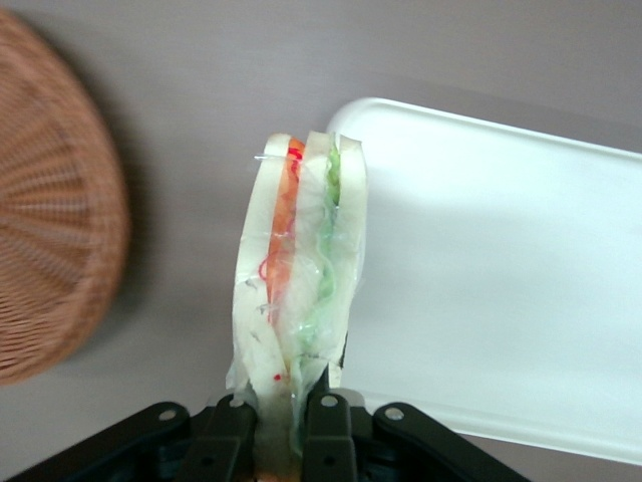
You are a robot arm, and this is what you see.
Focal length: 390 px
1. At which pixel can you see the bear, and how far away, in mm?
Not in the image.
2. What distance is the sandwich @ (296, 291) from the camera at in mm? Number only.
123
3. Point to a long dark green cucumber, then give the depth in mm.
No long dark green cucumber visible.
